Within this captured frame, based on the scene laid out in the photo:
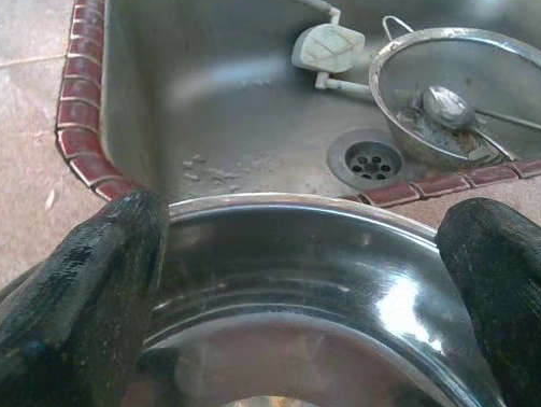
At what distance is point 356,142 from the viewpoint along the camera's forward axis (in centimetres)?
40.6

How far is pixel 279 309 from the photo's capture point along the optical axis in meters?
0.14

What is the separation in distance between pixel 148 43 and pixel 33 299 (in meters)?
0.36

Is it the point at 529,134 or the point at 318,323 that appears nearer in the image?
the point at 318,323

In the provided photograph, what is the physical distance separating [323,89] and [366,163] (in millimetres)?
105

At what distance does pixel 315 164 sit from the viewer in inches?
15.48

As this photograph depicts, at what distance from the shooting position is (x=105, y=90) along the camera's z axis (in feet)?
0.72

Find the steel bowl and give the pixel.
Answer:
(323, 366)

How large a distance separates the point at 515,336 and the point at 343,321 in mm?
70

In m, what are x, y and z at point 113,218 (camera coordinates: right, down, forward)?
(-0.029, 0.003, 0.080)

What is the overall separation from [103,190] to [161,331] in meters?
0.06

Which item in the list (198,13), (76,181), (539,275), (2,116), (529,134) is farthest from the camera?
(198,13)

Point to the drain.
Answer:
(366, 159)

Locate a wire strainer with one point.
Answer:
[479, 90]

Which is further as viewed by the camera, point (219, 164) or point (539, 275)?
point (219, 164)

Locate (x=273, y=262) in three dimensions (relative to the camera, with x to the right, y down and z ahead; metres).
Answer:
(0.001, 0.018, 0.136)

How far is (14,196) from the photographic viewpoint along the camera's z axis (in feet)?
0.52

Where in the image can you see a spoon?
(452, 108)

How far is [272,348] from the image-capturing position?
5.58 inches

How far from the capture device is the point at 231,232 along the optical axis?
0.13m

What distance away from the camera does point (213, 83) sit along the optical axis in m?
0.45
